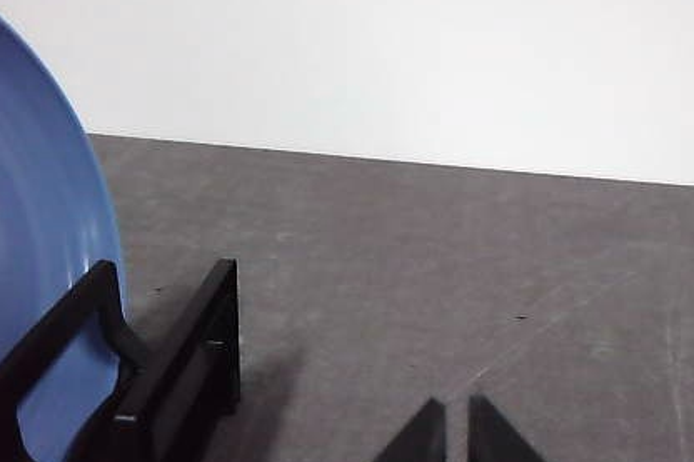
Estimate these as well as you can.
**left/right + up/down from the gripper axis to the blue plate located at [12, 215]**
The gripper should go 0.192 meters left and 0.036 meters down.

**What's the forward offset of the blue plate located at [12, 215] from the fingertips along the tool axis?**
0.207 meters or so.

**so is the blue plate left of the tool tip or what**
Yes

